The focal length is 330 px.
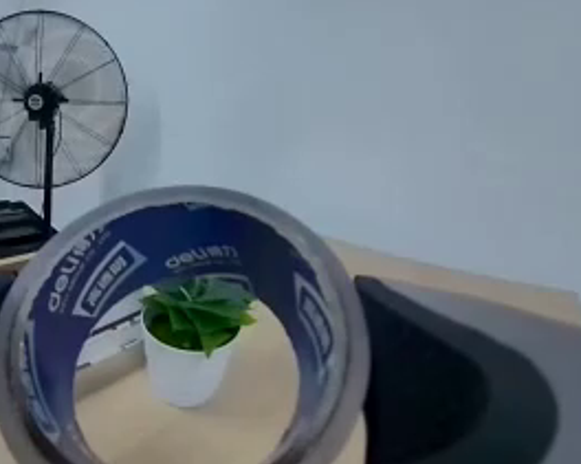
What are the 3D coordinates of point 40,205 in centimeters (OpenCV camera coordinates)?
(-181.5, -8.2, 204.8)

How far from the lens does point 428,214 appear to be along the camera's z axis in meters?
0.937

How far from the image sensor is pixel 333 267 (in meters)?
0.107

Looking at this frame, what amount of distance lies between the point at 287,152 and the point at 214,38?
52.4 cm

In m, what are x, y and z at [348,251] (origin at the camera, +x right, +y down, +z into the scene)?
(0.145, 0.050, 0.895)

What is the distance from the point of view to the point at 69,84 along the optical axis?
1.061 metres

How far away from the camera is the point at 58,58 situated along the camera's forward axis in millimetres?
995

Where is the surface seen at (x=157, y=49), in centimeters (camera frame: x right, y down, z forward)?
(-54.9, -77.7, 120.7)

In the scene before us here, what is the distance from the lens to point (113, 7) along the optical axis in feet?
4.142

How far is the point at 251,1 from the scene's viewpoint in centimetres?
97.1

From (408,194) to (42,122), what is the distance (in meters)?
1.381

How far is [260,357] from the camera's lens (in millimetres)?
480

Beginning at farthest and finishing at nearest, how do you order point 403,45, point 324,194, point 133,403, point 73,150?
point 73,150 → point 324,194 → point 403,45 → point 133,403

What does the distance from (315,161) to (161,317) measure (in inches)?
30.73

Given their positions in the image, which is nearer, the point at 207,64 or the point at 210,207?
the point at 210,207

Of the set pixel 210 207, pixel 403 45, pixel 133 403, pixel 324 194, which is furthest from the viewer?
pixel 324 194

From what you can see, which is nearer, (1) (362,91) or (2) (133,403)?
(2) (133,403)

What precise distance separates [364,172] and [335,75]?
29.3cm

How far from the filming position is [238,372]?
44.1cm

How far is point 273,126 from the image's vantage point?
106.8 centimetres

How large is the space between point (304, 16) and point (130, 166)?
1044mm

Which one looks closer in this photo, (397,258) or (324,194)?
(397,258)

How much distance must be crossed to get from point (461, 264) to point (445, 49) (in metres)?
0.549
